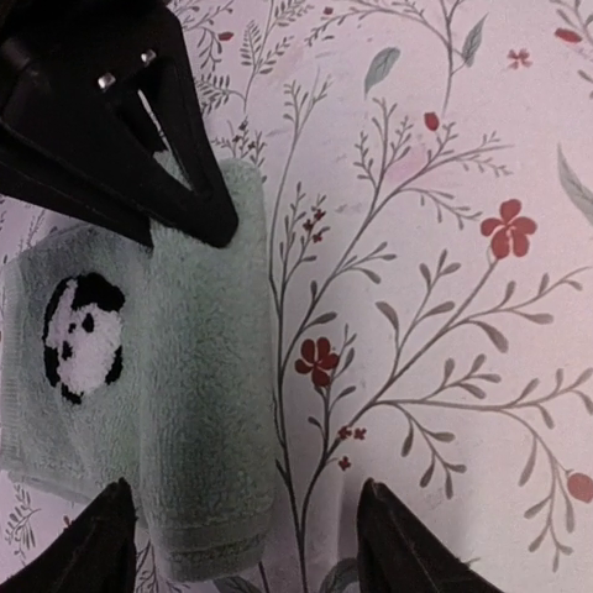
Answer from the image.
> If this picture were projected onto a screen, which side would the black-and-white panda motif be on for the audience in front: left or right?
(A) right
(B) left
B
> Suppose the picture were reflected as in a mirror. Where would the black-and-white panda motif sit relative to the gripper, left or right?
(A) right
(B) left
A
